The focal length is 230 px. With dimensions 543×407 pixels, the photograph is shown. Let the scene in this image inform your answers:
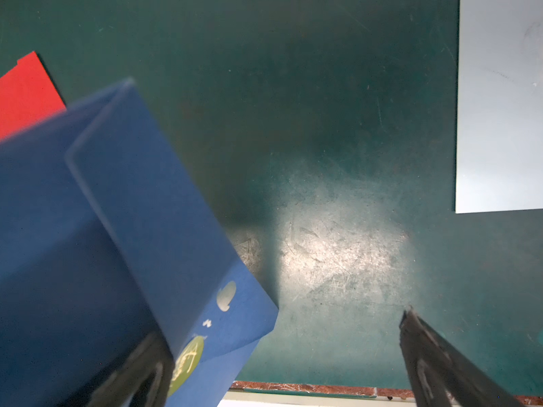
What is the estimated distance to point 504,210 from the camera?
16.8cm

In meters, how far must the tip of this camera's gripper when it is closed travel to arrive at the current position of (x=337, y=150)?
0.134

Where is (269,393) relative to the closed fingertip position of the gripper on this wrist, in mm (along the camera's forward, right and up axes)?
(149, -7, -139)

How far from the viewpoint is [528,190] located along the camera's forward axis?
0.529ft

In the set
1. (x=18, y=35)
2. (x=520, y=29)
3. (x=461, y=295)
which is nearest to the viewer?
(x=520, y=29)

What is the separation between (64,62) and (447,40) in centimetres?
31.6

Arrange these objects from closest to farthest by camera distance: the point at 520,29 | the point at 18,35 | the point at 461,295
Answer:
the point at 520,29, the point at 461,295, the point at 18,35

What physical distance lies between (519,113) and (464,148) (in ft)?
0.132

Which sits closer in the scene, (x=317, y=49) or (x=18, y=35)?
(x=317, y=49)

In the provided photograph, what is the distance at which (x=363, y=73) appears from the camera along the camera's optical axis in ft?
0.553

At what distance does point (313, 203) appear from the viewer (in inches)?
7.72

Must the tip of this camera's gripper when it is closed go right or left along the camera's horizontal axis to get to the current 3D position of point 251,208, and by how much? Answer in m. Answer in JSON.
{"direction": "left", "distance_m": 0.024}

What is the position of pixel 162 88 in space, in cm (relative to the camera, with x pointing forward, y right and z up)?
(20.2, -9.4, 9.3)

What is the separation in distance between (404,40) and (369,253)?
0.514 feet

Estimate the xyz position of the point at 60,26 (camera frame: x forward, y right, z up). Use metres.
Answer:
(0.208, -0.183, 0.144)

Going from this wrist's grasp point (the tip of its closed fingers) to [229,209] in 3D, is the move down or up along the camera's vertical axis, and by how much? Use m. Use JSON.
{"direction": "up", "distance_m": 0.045}

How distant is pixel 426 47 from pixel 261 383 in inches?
12.60

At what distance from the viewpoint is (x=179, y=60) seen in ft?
0.638

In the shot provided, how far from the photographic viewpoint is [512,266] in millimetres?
175

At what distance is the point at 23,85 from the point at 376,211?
0.339 metres

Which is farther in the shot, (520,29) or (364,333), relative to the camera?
(364,333)

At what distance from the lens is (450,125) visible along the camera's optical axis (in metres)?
0.164

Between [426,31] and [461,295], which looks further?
[461,295]

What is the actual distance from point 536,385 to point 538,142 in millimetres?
199

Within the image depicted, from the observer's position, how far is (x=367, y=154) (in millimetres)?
180

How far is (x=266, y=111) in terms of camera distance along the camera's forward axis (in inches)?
7.42

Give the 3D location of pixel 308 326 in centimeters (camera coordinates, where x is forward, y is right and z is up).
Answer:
(22.1, 3.7, -11.1)
